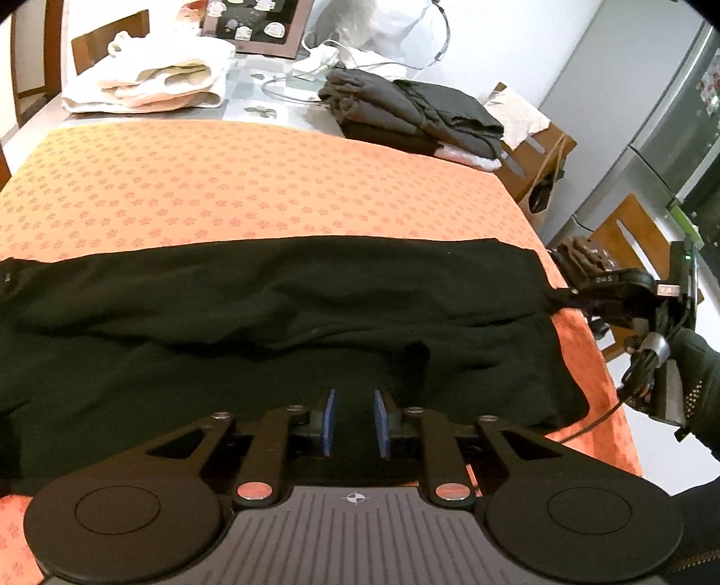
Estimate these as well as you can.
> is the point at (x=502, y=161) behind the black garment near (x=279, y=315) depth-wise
yes
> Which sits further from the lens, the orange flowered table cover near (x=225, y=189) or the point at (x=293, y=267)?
the orange flowered table cover near (x=225, y=189)
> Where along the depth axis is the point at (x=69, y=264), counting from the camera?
18.7 cm
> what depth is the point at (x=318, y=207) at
35.5 cm
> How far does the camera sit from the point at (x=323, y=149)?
43.3 cm
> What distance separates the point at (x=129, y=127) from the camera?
34.8 cm
